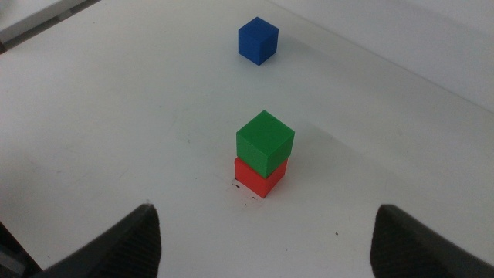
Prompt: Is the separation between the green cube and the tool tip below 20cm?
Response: No.

